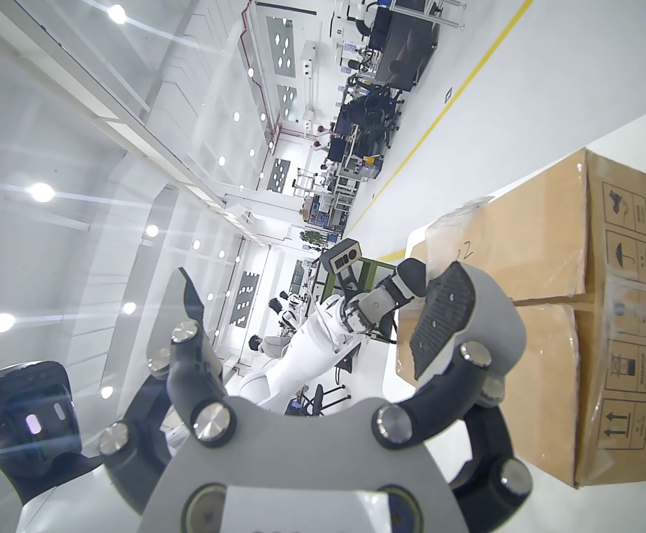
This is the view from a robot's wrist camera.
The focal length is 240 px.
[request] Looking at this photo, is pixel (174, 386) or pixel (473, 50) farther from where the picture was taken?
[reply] pixel (473, 50)
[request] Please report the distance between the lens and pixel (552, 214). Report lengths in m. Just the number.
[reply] 0.19
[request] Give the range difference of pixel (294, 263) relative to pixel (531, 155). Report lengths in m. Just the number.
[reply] 5.28
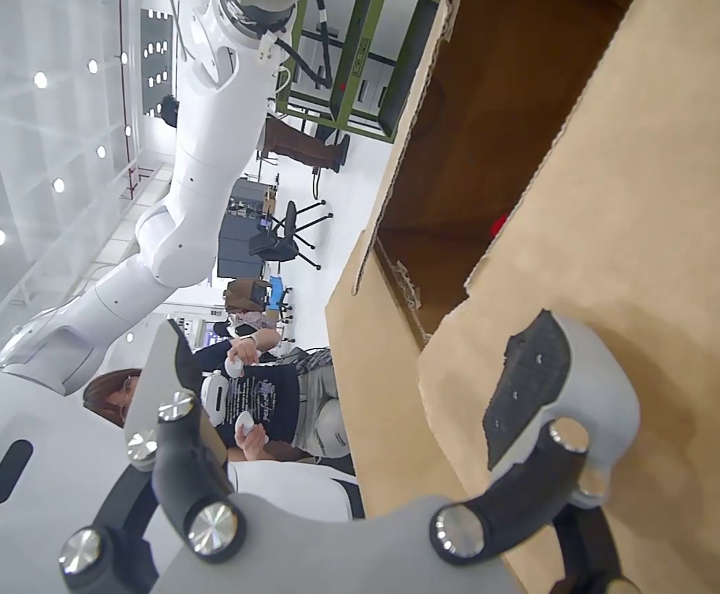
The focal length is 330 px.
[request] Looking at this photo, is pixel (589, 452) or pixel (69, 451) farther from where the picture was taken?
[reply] pixel (69, 451)
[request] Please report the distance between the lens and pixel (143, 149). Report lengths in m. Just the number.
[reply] 5.49
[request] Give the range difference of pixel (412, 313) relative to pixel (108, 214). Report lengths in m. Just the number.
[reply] -4.83
